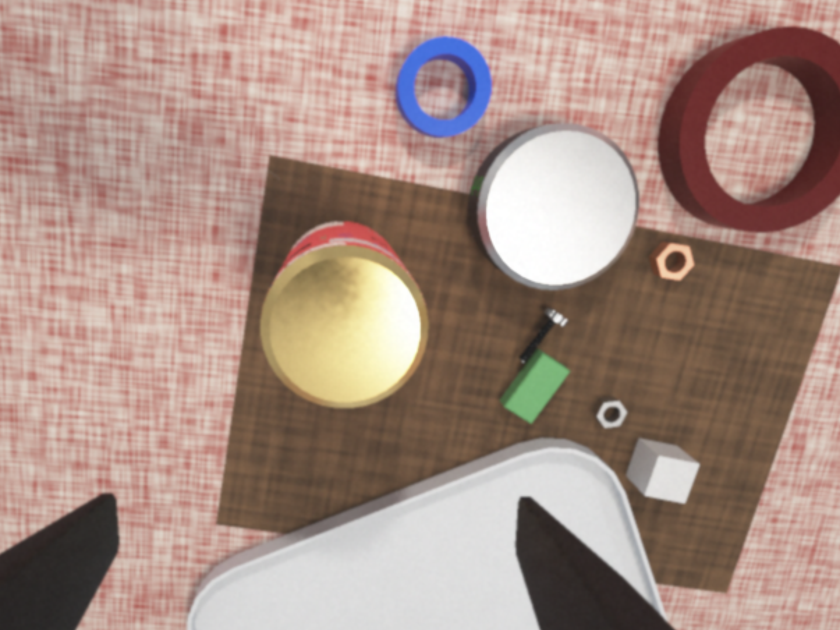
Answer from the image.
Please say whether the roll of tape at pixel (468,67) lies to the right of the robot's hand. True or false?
true
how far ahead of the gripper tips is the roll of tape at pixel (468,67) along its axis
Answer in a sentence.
The approach depth from the fingertips to the roll of tape at pixel (468,67) is about 22.3 centimetres.
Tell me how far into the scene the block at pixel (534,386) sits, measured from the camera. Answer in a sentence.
The camera sees the block at pixel (534,386) at a depth of 37.9 centimetres.
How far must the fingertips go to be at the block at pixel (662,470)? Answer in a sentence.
The separation between the fingertips and the block at pixel (662,470) measures 30.4 centimetres.
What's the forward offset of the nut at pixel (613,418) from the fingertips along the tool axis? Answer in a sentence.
Along where the gripper points, the separation between its tips and the nut at pixel (613,418) is 24.4 centimetres.
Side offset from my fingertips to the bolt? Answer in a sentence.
Seen from the wrist camera, the bolt is offset from the fingertips by 11.2 centimetres right.
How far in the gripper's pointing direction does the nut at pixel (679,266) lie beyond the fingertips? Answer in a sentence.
Along where the gripper points, the separation between its tips and the nut at pixel (679,266) is 24.2 centimetres.
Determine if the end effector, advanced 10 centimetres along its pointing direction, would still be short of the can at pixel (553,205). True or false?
true
